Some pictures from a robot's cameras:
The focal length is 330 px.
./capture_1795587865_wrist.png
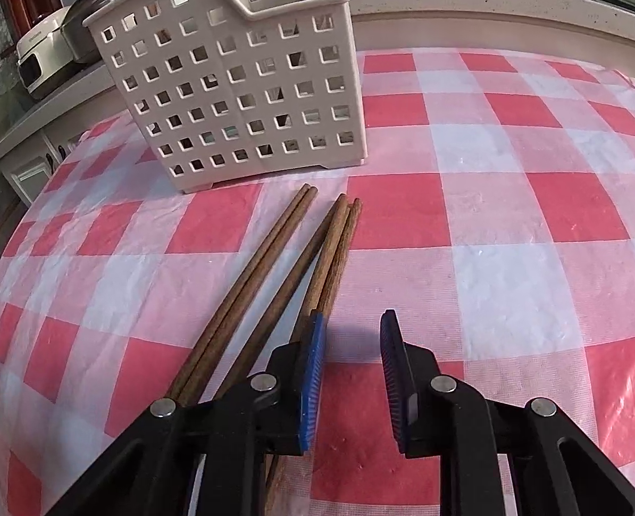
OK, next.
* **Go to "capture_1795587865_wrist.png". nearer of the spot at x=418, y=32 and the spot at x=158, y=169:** the spot at x=158, y=169
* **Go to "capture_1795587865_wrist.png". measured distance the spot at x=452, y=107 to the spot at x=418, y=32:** 16.8 cm
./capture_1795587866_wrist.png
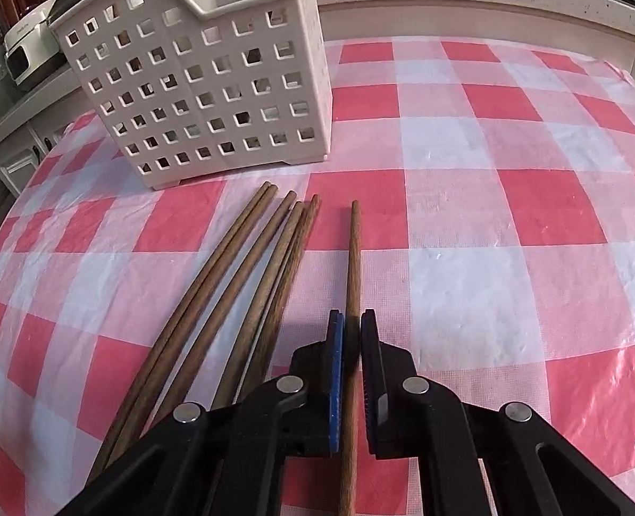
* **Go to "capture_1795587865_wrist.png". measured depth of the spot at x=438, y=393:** 7.4 cm
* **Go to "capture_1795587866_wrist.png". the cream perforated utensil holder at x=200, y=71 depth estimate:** 14.7 cm
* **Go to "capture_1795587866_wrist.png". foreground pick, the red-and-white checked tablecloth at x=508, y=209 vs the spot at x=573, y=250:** the spot at x=573, y=250
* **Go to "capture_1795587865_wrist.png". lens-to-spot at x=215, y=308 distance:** 16.2 cm
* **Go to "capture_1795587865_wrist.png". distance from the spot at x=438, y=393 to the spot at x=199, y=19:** 18.8 cm
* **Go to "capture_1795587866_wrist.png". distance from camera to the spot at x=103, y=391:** 13.9 cm
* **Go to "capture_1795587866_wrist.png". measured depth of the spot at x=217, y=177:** 21.3 cm
